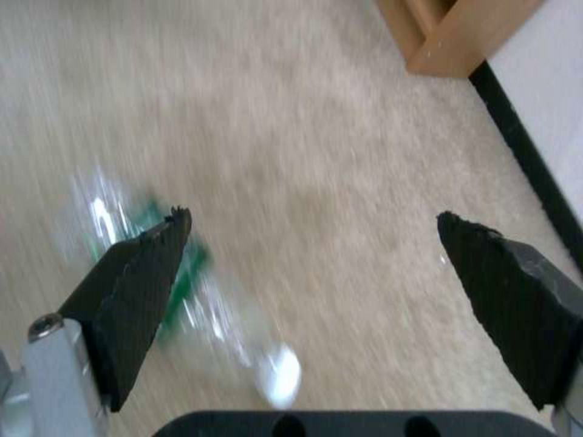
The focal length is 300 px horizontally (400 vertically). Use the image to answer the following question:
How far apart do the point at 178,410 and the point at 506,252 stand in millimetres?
206

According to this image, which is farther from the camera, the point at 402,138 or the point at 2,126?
the point at 402,138

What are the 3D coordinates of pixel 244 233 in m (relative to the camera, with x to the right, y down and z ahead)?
(-0.045, 0.010, 0.278)

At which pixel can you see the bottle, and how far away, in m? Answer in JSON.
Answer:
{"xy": [201, 309], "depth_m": 0.234}

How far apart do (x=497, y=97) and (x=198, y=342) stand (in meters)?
0.895

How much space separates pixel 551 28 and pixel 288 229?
0.804 meters

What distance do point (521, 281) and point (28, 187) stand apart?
0.271 meters

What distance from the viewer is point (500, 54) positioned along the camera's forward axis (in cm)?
77.9

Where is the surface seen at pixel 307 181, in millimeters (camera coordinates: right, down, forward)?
(17, -33, 345)

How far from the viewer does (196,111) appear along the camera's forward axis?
0.966ft

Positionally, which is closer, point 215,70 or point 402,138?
point 215,70

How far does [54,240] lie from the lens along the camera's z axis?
198mm

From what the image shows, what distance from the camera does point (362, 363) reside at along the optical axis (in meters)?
0.299

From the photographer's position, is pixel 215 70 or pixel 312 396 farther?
pixel 215 70

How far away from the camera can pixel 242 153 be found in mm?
309

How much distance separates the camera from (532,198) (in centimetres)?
73.6

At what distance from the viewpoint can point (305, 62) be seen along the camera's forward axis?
423 mm

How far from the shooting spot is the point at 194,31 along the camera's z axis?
0.329 metres
